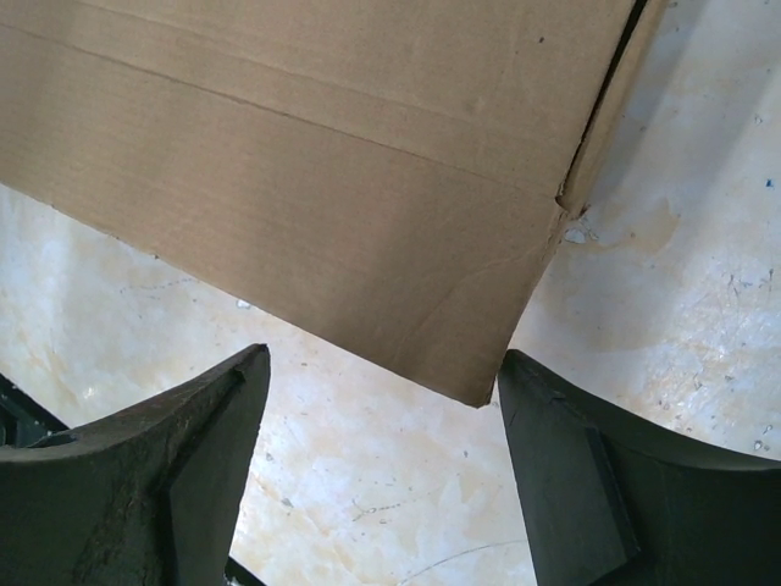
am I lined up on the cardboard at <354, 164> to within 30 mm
no

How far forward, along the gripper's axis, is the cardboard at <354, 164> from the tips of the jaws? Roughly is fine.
approx. 0.04 m

